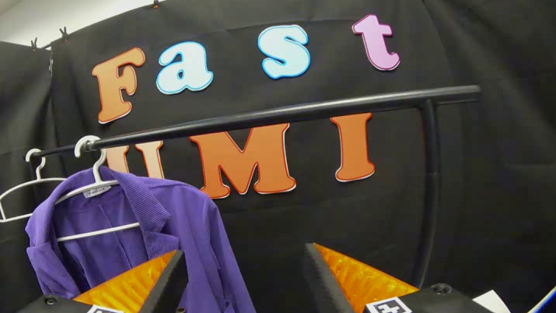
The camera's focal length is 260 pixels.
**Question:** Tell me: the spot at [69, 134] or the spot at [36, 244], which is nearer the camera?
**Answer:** The spot at [36, 244]

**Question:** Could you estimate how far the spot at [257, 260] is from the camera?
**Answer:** 97.3 cm

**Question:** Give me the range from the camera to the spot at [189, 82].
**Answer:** 90.9 cm

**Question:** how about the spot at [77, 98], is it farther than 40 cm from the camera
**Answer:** Yes

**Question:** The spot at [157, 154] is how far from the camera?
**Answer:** 91.4 cm

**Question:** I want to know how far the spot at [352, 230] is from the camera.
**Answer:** 96.7 cm

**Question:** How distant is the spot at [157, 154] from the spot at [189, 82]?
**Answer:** 35.8 cm

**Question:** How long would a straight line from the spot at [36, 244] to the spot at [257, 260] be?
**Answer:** 85.4 cm

